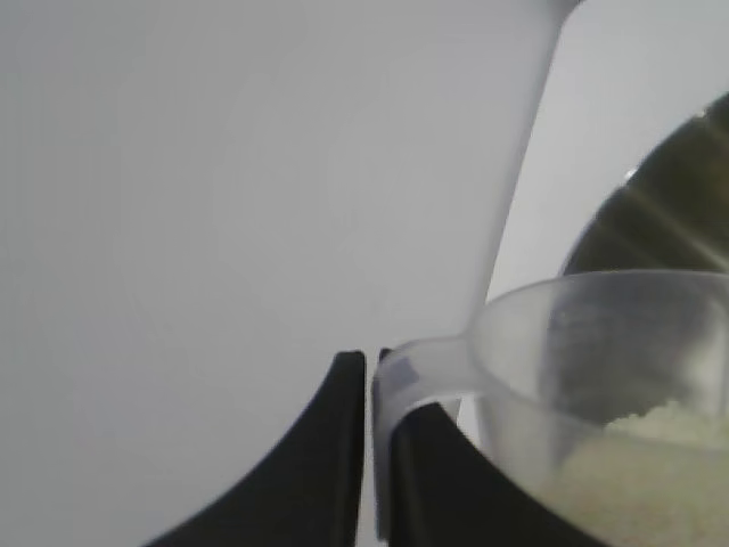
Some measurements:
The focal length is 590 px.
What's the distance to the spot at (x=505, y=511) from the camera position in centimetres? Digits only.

6.8

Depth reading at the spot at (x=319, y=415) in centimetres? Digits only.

9.3

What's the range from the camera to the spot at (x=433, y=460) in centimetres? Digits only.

8.1

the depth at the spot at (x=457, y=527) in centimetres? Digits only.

6.4

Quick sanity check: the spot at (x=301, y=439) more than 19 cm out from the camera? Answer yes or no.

No

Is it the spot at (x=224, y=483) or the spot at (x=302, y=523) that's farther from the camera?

spot at (x=224, y=483)

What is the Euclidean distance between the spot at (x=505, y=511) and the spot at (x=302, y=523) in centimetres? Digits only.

2.3

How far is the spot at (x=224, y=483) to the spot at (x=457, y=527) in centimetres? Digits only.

48.0

